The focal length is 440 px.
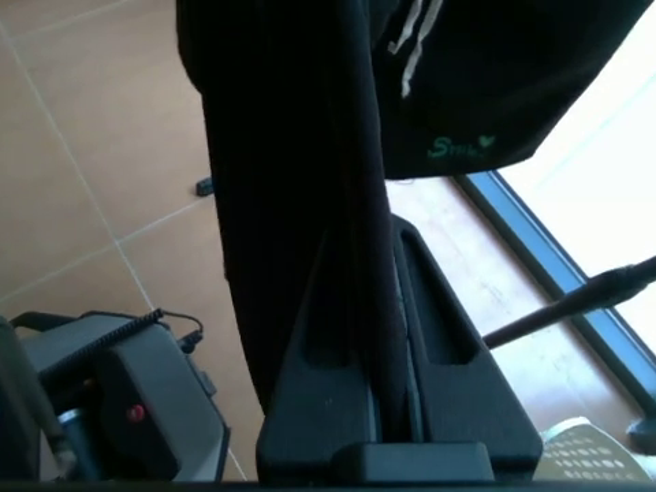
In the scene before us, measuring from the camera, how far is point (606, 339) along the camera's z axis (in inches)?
46.97

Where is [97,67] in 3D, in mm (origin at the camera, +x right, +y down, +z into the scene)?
(-688, -533, 1331)

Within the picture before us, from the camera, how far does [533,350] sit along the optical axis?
3.957 feet

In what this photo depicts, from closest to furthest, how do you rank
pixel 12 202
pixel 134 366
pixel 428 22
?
pixel 428 22, pixel 134 366, pixel 12 202

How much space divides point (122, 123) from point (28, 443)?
114.0cm

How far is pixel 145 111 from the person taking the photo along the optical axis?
1.297 m

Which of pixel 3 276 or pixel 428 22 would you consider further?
pixel 3 276

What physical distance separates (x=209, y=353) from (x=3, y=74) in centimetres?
101.7

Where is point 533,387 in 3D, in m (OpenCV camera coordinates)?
(0.553, 0.381, 1.173)

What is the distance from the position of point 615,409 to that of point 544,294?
356mm

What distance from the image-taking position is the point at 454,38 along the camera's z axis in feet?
1.458

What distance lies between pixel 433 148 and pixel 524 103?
129mm

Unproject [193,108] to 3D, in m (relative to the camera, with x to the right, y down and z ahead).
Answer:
(-0.399, -0.406, 1.323)

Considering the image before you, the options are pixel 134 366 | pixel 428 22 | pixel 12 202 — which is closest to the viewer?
pixel 428 22

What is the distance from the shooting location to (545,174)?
1362mm

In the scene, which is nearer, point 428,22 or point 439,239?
point 428,22

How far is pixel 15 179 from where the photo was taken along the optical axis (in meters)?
1.178

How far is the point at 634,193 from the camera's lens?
3.842 feet

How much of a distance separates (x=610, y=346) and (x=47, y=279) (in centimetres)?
148.0

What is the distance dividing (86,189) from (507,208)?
118.2 cm

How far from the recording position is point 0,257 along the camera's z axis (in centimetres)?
110.2

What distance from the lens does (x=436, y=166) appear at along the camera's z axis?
0.608 m
